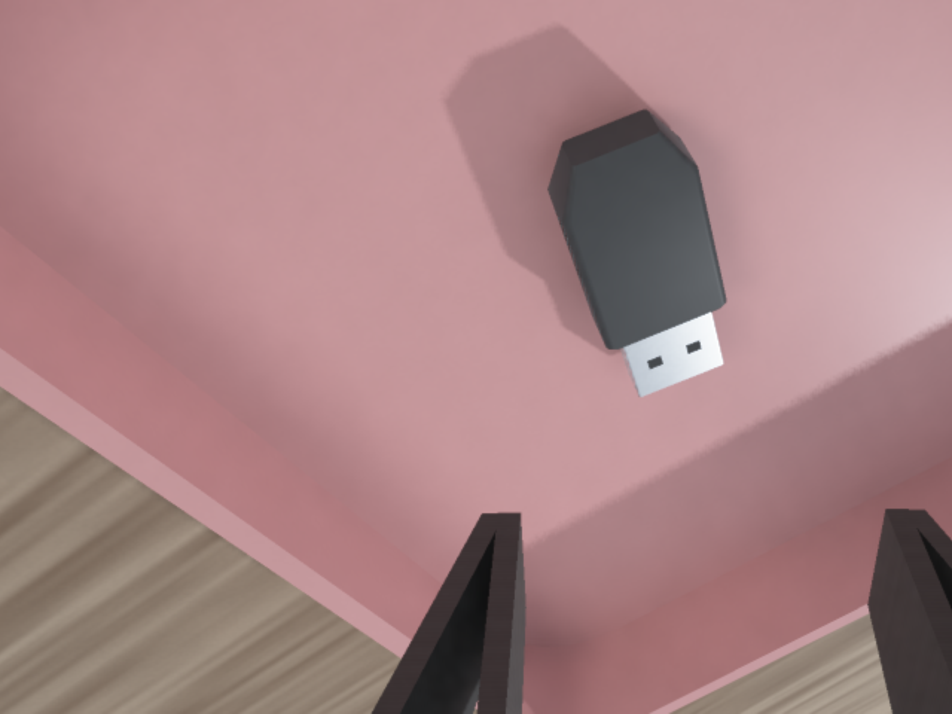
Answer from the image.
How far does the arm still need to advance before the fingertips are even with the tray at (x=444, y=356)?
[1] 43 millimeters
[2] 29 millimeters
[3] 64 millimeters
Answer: [1] 43 millimeters
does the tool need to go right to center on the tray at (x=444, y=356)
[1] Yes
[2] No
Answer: [2] No
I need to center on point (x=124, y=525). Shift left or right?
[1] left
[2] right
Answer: [1] left
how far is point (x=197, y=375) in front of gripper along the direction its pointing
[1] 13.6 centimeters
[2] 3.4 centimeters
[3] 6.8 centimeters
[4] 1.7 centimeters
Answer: [2] 3.4 centimeters
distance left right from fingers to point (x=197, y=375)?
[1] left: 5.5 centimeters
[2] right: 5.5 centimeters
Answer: [1] left: 5.5 centimeters
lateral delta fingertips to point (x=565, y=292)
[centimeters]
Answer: Left: 1.2 centimeters
